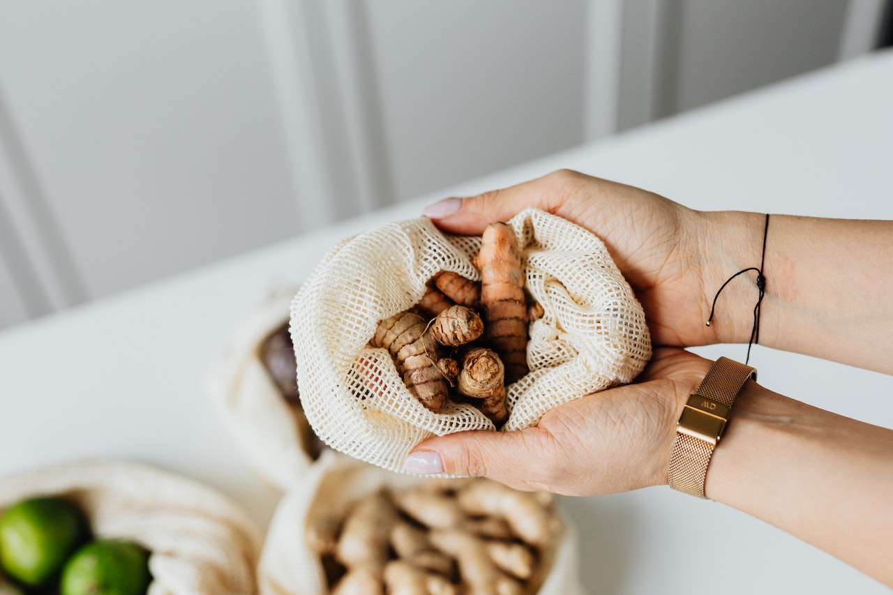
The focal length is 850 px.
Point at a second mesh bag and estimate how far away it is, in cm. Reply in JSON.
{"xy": [398, 282], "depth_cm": 34.2}
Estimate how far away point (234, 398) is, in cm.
47.3
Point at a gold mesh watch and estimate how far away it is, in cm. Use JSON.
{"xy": [704, 425], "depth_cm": 32.4}
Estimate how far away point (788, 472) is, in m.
0.309
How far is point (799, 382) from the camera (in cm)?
46.6
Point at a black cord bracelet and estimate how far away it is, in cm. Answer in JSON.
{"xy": [761, 289], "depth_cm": 37.5}
